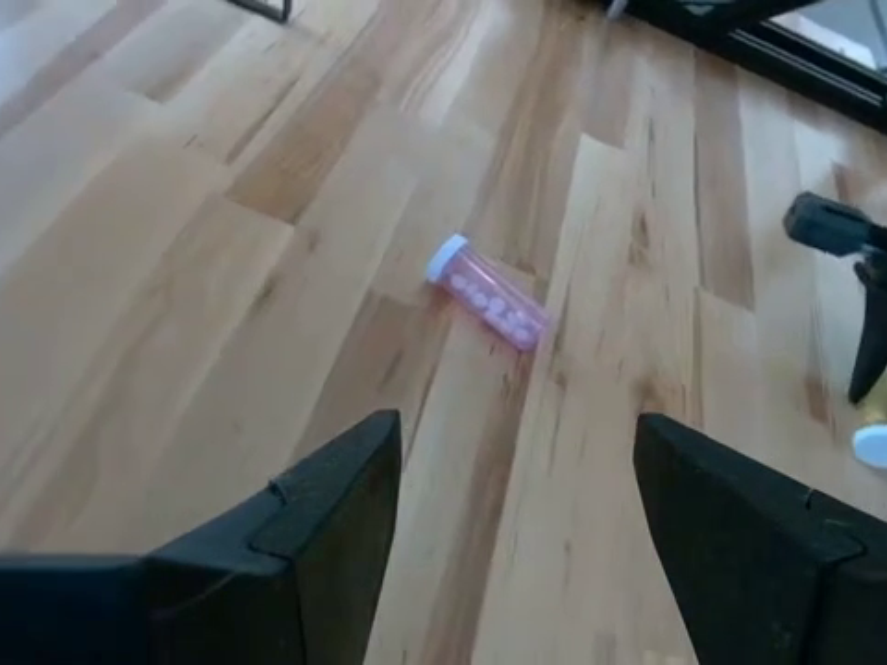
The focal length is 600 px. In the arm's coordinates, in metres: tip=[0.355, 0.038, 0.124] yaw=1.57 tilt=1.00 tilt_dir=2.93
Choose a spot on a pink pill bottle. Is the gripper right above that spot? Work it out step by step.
Pink pill bottle: pixel (488, 298)
Where the gripper would land: (390, 600)
Offset right in the picture ≈ 0.035 m
Offset up in the picture ≈ 0.138 m
Picture right, in the arm's axes = (cos(yaw), sin(yaw)) = (cos(1.57), sin(1.57)) = (0.001, 1.000)
Picture up, in the arm's axes = (-sin(yaw), cos(yaw)) = (-1.000, 0.001)
Move = offset right × picture right + offset up × picture up = 0.035 × (0.001, 1.000) + 0.138 × (-1.000, 0.001) = (-0.138, 0.035) m
New position = tip + move = (0.355, 0.038) + (-0.138, 0.035) = (0.217, 0.073) m
Length of the move = √((-0.138)² + 0.035²) = 0.142 m
Lined up (within 0.02 m)? 0.142 ≥ 0.02, so no
